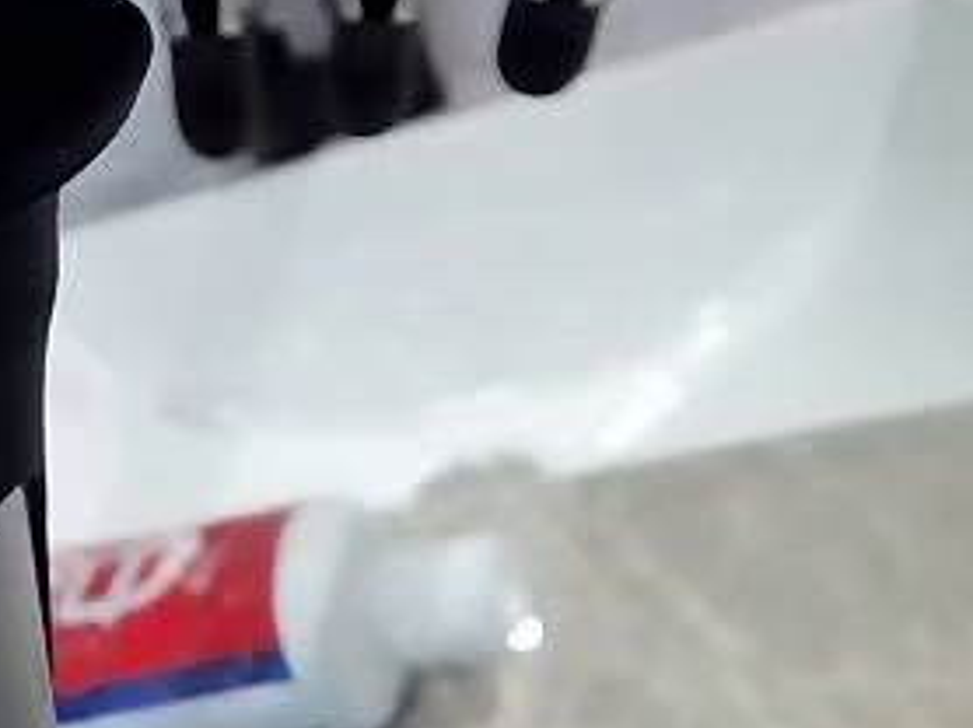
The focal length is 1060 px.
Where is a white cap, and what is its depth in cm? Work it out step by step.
Position in the image: (453, 607)
Opposite edges: (447, 542), (459, 667)
Apparent span = √((459 - 447)² + (667 - 542)²) = 126 px
Real span ≈ 1.8 cm
Depth = focal length × real span / apparent span = 1060 × 1.8 / 126 = 15.1 cm
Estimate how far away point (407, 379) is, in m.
0.464
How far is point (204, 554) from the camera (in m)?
0.167
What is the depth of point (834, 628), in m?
0.126
